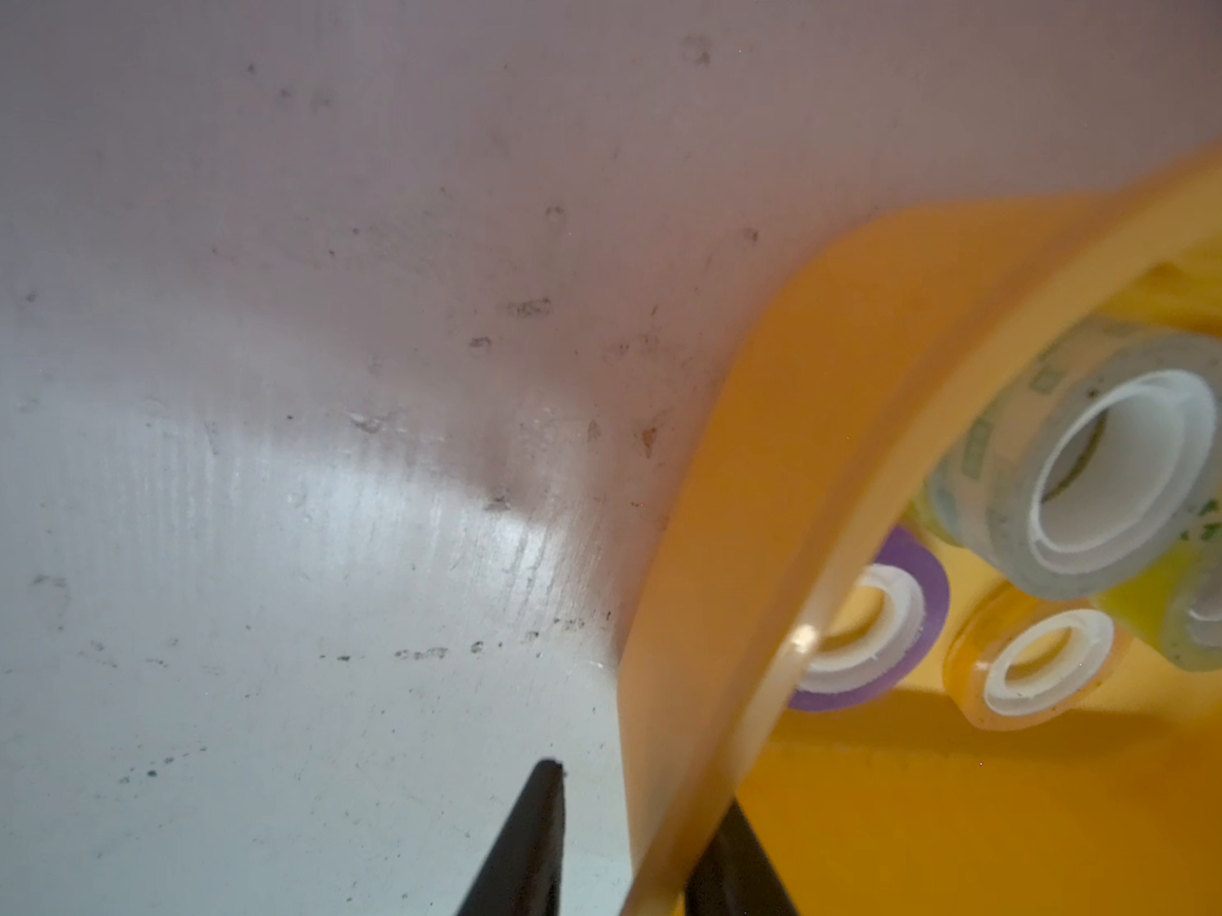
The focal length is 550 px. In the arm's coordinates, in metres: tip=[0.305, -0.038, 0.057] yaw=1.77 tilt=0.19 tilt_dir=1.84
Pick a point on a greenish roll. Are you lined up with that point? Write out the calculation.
Greenish roll: pixel (1134, 600)
Where the gripper would land: (617, 797)
Error right in the picture ≈ 0.118 m
Error up in the picture ≈ 0.012 m
Picture right, in the arm's axes = (cos(yaw), sin(yaw)) = (cos(1.77), sin(1.77)) = (-0.198, 0.980)
Picture up, in the arm's axes = (-sin(yaw), cos(yaw)) = (-0.980, -0.198)
Move = error right × picture right + error up × picture up = 0.118 × (-0.198, 0.980) + 0.012 × (-0.980, -0.198) = (-0.035, 0.113) m
Target = tip + move = (0.305, -0.038) + (-0.035, 0.113) = (0.270, 0.075) m
Length of the move = √((-0.035)² + 0.113²) = 0.118 m
Lined up (within 0.02 m)? 0.118 ≥ 0.02, so no
